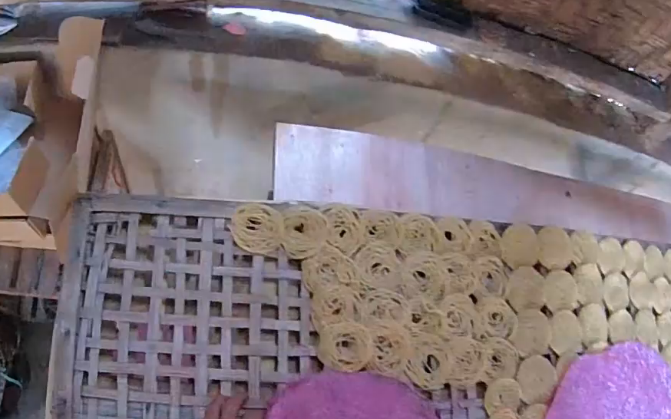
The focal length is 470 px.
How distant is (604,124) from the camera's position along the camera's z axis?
918 millimetres

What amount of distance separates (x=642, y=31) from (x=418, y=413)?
840mm

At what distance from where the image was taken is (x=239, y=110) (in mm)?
864

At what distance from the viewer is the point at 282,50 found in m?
0.750

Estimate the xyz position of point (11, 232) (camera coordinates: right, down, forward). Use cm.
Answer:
(-54.7, 2.9, 66.5)

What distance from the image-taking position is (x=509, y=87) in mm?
876

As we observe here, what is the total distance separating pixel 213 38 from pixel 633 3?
31.25 inches

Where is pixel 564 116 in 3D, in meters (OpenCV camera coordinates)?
(0.488, -0.202, 0.905)

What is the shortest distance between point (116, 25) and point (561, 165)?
948mm

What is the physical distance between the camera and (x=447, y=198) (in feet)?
2.588

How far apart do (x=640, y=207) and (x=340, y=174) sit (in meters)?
0.712

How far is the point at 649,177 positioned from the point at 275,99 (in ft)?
3.077

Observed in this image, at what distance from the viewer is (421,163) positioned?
0.808 m

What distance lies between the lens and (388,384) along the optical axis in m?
0.598

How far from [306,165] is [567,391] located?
1.816 ft

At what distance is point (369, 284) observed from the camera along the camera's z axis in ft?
2.162

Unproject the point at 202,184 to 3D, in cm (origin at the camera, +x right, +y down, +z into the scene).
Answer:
(-32.0, -6.2, 111.2)

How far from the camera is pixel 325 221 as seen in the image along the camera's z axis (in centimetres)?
66.5
